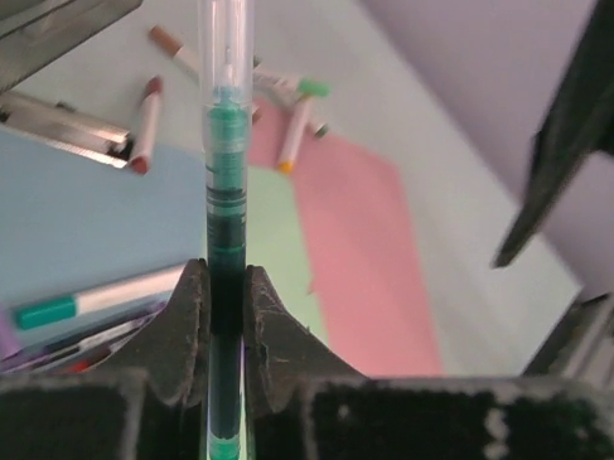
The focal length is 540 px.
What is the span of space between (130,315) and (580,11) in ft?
2.044

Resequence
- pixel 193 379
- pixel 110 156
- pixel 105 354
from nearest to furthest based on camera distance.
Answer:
1. pixel 193 379
2. pixel 105 354
3. pixel 110 156

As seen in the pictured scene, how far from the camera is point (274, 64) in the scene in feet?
1.818

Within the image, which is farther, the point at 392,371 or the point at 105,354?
the point at 392,371

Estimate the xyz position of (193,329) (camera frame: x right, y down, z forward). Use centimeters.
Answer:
(-2.0, 1.8, 9.6)

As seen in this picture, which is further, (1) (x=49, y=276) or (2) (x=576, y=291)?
(2) (x=576, y=291)

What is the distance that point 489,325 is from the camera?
54.4cm

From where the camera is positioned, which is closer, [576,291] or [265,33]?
[265,33]

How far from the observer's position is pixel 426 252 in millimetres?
539

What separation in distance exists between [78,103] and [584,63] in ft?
1.039

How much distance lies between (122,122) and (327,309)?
20.7 cm

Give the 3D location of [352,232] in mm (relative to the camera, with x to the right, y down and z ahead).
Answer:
(38, 2, 482)

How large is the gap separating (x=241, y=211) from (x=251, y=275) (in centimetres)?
1.8

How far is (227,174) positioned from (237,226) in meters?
0.013

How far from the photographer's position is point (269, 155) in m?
0.470

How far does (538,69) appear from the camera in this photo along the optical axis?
70.3 cm

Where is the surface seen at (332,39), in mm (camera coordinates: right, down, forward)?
(29, -231, 658)

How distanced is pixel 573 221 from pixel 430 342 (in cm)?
37.3

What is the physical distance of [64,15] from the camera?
0.278 meters

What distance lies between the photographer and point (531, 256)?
2.202 feet

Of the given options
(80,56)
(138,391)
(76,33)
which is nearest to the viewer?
(138,391)

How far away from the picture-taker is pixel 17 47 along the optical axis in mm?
254

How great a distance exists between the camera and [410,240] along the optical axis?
0.532 meters
